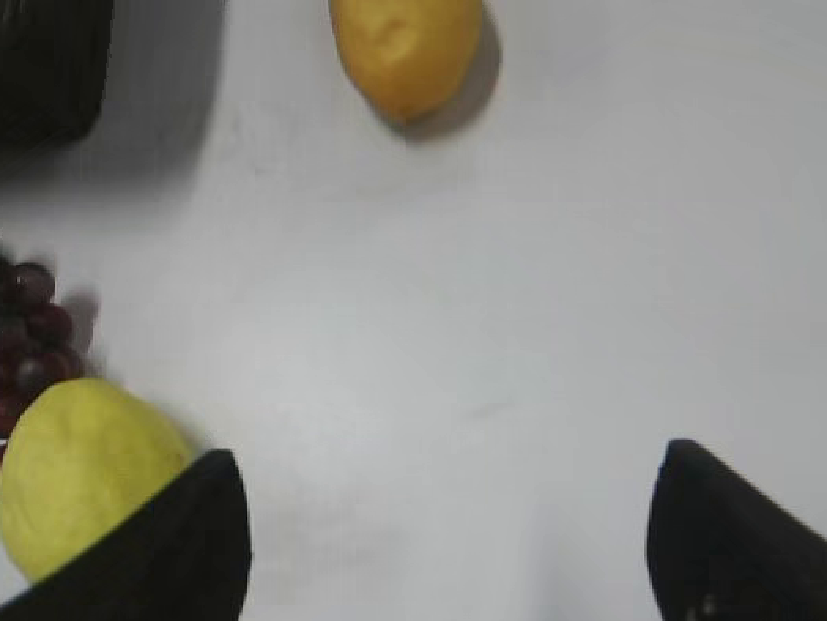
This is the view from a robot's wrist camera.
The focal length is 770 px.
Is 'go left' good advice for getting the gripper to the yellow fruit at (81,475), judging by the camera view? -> Yes
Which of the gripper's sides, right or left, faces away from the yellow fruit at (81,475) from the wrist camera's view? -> Right
